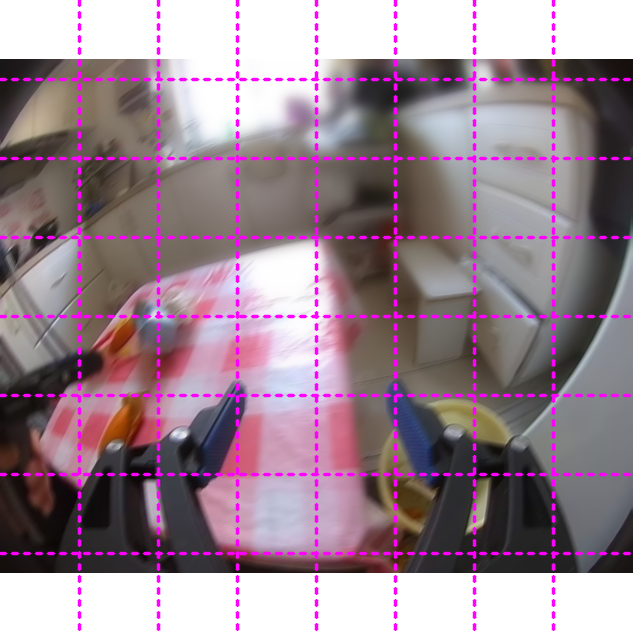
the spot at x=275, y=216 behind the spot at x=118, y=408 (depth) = 36 inches
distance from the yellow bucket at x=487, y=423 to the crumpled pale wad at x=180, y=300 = 20 inches
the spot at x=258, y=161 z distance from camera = 34 inches
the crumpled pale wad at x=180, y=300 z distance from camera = 13 inches
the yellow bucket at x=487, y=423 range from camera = 12 inches
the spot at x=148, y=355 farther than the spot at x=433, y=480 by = 9 inches
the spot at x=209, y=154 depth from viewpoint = 35 inches
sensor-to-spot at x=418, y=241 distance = 31 inches
